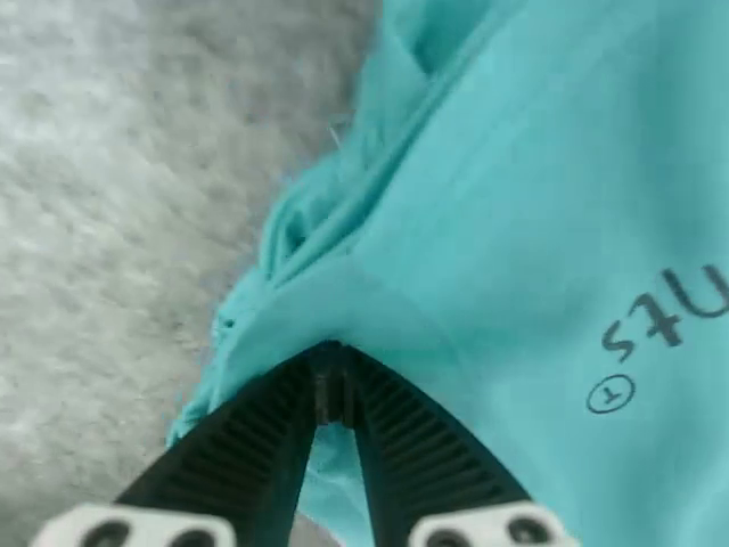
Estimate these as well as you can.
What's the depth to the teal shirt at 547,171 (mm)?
109 mm
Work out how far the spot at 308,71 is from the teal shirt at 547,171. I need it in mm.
54 mm
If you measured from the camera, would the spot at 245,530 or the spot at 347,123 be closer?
the spot at 245,530
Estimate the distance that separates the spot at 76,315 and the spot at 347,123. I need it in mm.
80 mm
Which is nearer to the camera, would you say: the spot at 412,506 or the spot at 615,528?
the spot at 412,506
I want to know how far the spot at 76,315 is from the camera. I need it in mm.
124 mm
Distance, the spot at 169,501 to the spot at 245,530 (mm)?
13 mm
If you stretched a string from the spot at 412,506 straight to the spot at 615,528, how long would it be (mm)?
100 mm
